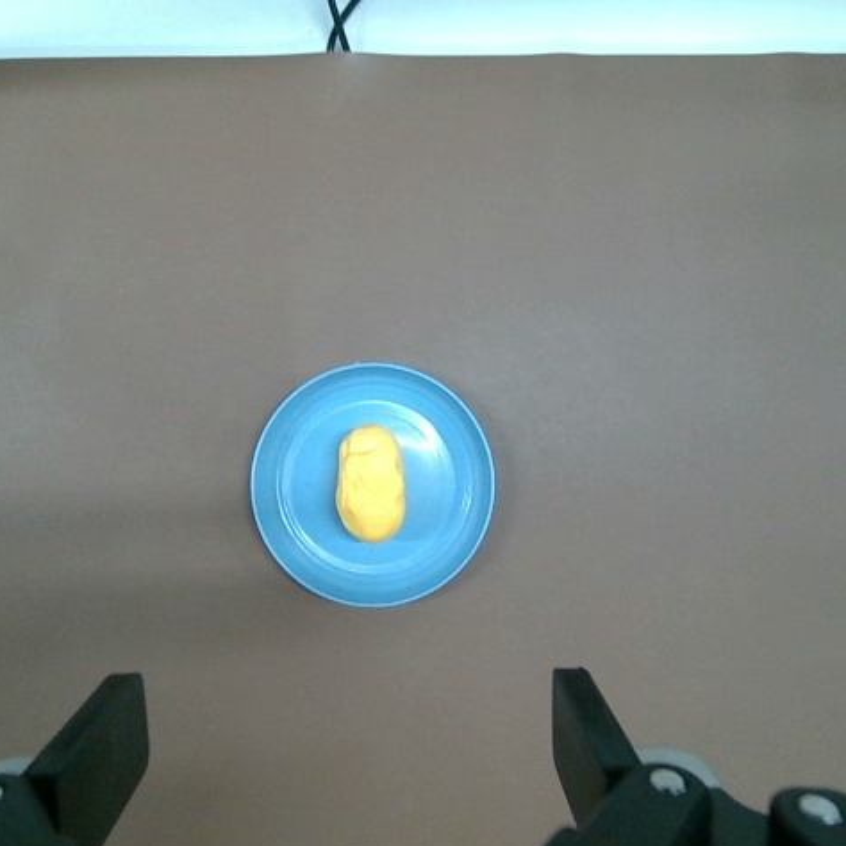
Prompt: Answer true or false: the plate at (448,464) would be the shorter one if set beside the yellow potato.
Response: False

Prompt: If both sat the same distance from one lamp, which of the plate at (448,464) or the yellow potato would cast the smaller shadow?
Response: The yellow potato

